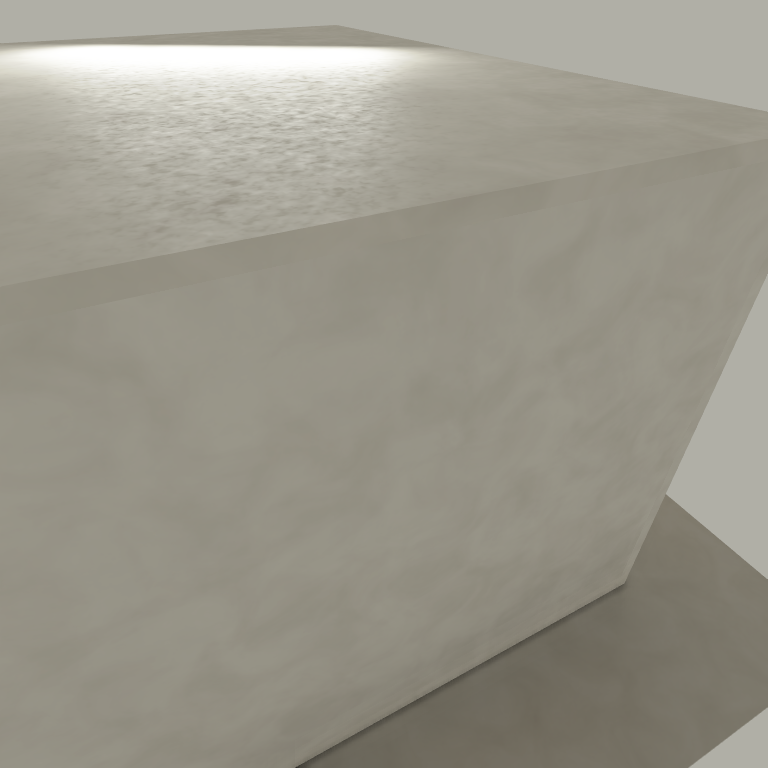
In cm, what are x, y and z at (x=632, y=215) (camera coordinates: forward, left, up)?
(177.0, -80.7, 54.7)

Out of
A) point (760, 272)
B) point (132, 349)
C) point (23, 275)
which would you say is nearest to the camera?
point (23, 275)

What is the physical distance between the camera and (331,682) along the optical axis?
102.97 inches

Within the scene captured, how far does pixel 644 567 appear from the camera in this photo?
3934mm

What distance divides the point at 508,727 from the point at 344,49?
4497 mm

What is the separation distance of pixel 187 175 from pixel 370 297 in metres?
0.669

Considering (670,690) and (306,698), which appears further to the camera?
(670,690)

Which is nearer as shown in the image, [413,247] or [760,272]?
[413,247]

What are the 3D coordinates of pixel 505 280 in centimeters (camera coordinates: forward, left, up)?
(166.9, -37.2, 31.7)

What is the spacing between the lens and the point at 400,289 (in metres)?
1.504

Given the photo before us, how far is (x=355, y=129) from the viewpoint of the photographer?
201.7 centimetres

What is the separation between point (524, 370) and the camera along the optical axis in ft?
6.434

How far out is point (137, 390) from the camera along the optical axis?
1.309 metres

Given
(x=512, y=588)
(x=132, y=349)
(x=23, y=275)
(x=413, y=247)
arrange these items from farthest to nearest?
(x=512, y=588) > (x=413, y=247) > (x=132, y=349) > (x=23, y=275)

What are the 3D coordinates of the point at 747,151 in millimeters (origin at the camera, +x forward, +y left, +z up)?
(1858, -1238, 792)

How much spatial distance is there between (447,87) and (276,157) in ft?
4.433

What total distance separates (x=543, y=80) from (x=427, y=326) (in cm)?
194.4

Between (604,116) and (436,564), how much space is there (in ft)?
6.539

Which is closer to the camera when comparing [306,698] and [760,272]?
[760,272]

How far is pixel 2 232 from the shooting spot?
1268 millimetres

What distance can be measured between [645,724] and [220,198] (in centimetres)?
354.2

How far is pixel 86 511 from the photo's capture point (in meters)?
1.433

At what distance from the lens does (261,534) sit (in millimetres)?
1799
